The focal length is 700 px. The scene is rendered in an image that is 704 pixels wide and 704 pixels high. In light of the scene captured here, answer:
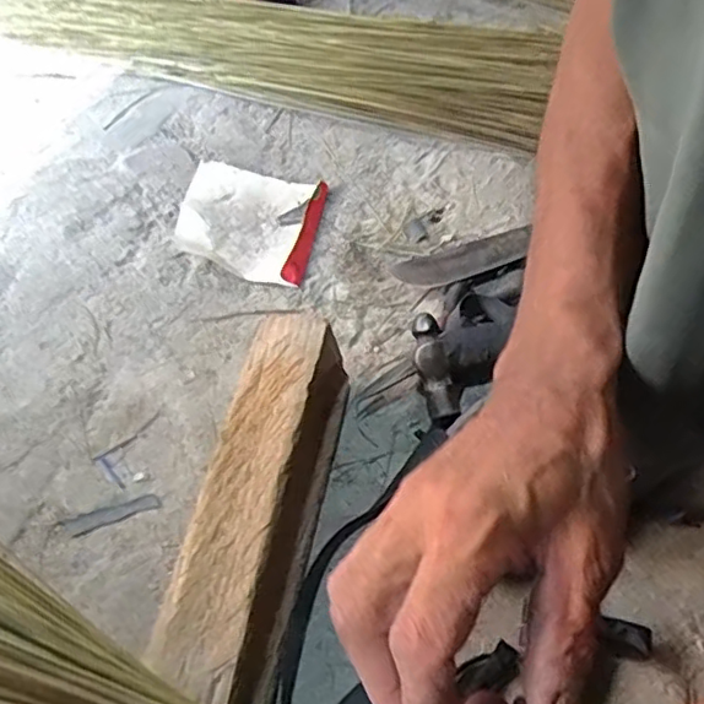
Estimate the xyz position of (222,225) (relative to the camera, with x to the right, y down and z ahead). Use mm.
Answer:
(-123, -121, 669)

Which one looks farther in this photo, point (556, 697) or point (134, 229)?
point (134, 229)

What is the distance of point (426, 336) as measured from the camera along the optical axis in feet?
1.711

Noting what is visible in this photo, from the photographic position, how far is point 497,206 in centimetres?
65.9

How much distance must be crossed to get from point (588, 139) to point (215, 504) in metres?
0.292

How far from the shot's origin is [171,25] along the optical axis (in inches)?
32.04

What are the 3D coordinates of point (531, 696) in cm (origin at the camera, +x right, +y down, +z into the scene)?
(6.2, 11.9, 24.3)

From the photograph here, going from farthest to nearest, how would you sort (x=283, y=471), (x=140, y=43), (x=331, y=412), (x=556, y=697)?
(x=140, y=43), (x=331, y=412), (x=283, y=471), (x=556, y=697)

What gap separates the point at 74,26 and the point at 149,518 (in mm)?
612

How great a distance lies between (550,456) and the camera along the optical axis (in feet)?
0.848

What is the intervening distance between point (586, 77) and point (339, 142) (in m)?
0.422

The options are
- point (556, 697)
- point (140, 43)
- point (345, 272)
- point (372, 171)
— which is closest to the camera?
point (556, 697)

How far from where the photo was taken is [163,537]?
0.504 m

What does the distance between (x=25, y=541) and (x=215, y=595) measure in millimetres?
201

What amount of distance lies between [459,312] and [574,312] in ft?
0.866

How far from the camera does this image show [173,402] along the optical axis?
56.9 centimetres

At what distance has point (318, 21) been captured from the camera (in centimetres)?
81.4

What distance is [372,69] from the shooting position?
2.430 feet

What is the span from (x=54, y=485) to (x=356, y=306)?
0.282 metres

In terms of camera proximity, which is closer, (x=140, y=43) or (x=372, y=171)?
(x=372, y=171)

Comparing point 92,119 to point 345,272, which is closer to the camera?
point 345,272

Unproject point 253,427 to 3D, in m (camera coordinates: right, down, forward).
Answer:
(-0.064, 0.049, 0.458)

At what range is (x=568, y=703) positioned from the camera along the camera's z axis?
0.789 ft
